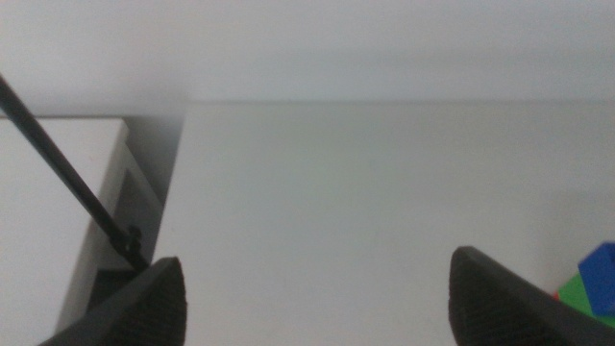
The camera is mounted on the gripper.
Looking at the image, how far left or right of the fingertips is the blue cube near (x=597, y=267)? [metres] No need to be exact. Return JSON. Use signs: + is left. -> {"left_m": -0.26}
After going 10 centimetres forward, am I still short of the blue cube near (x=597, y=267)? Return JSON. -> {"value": true}
